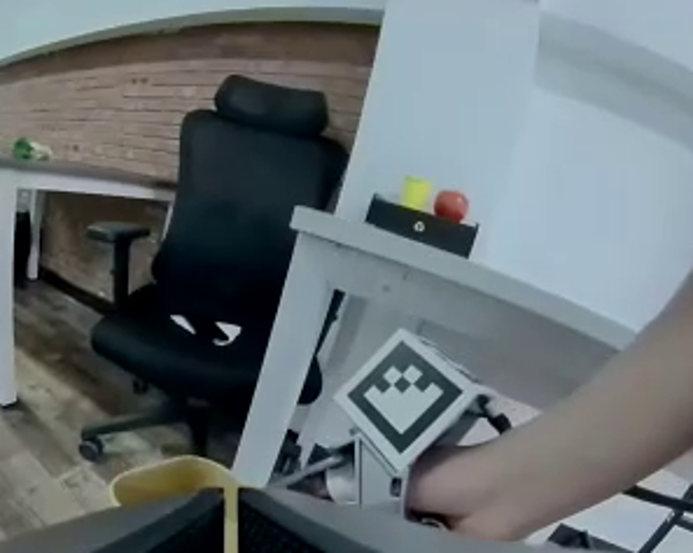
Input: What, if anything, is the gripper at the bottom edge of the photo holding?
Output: The gripper does not appear to be holding anything.
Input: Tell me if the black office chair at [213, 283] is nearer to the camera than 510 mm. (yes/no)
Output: no
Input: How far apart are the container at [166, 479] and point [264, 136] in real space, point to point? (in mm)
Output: approx. 1011 mm
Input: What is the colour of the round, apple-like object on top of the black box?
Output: Red
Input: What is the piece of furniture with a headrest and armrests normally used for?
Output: Sitting on
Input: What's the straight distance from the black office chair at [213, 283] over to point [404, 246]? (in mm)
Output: approx. 764 mm
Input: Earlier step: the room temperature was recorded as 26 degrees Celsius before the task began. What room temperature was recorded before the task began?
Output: The recorded room temperature was 26 degrees Celsius.
